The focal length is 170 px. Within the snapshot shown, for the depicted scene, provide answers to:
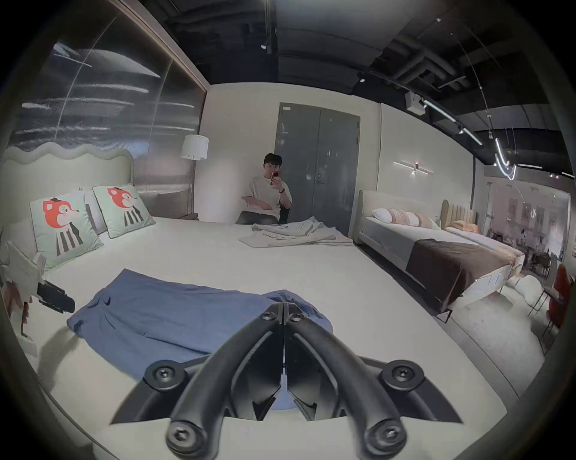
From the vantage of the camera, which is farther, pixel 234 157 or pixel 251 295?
pixel 234 157

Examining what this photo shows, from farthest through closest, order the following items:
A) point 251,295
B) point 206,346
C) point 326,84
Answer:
point 326,84 → point 251,295 → point 206,346

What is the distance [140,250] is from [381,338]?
0.953 m

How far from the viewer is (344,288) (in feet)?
1.720

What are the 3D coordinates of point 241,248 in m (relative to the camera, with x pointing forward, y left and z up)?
(0.784, 0.221, -0.081)

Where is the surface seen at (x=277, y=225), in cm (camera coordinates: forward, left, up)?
(115.0, 7.3, 3.6)

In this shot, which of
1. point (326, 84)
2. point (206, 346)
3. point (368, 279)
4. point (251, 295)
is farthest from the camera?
point (326, 84)

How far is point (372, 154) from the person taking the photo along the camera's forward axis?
262.3 centimetres

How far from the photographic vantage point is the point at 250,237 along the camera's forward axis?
930 mm

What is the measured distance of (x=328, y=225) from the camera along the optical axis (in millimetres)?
2922

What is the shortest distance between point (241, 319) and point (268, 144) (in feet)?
8.909

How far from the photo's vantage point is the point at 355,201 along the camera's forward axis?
9.264ft

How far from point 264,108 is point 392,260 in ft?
9.671

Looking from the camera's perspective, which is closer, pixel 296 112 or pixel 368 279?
pixel 368 279

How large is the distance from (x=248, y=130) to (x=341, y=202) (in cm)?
200.0

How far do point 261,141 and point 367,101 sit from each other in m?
2.168

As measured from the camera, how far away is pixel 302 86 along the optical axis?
227.0 cm

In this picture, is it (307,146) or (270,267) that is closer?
(270,267)

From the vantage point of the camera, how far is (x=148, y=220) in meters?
0.947

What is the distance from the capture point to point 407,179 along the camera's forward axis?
2715mm

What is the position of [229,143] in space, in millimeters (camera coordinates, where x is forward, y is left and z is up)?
(2456, 969, 1445)

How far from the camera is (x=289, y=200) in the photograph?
1.789 meters

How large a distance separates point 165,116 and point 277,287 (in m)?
2.409
